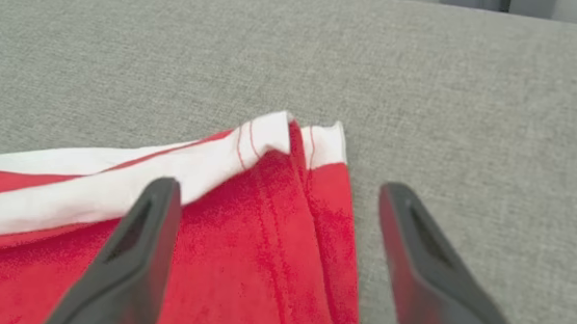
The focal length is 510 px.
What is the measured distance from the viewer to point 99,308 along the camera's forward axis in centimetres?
7.4

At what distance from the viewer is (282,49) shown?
23.9 cm

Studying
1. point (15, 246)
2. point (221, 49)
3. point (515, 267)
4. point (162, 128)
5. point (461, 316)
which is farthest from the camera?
point (221, 49)

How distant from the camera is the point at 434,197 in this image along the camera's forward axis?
174 mm

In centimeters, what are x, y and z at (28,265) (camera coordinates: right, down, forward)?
(-9.1, 3.6, 17.7)

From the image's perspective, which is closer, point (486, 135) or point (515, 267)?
point (515, 267)

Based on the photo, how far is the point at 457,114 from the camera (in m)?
0.195

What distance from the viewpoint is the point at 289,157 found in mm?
181

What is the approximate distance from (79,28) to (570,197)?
0.824 ft

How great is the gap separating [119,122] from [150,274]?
0.505ft

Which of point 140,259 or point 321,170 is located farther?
point 321,170

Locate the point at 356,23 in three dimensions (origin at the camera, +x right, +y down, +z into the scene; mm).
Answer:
(33, -68, 247)

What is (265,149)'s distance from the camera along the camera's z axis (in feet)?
0.579

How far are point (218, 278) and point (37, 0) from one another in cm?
24.0

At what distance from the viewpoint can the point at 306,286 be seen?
0.157 meters

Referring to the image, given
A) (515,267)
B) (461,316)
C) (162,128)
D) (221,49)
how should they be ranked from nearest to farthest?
(461,316) < (515,267) < (162,128) < (221,49)

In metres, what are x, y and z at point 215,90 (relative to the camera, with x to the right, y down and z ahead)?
(-0.032, -0.032, 0.226)

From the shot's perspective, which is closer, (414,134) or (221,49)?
(414,134)

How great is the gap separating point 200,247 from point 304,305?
0.042 m

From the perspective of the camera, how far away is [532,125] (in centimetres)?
18.8

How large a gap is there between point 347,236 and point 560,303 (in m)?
0.066

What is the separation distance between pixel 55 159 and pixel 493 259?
169mm

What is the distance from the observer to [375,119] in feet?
0.657
